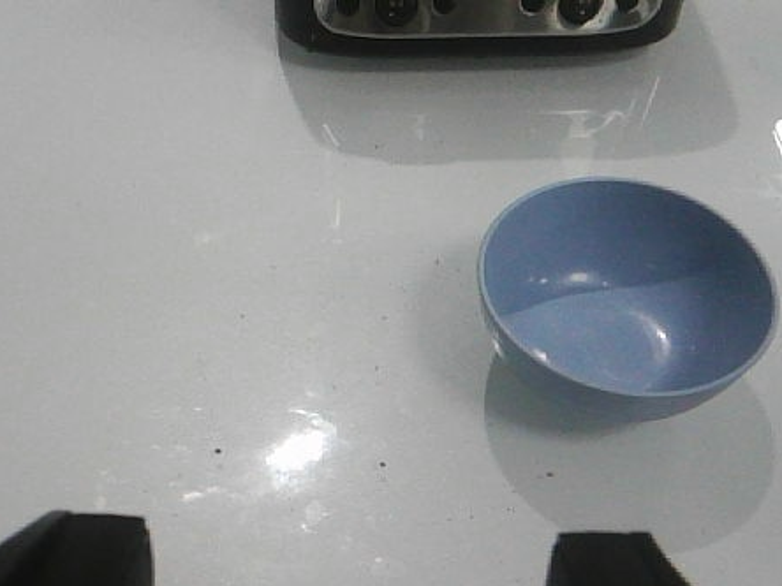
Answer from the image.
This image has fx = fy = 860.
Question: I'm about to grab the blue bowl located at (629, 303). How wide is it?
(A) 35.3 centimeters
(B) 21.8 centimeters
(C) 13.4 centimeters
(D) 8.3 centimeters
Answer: (C) 13.4 centimeters

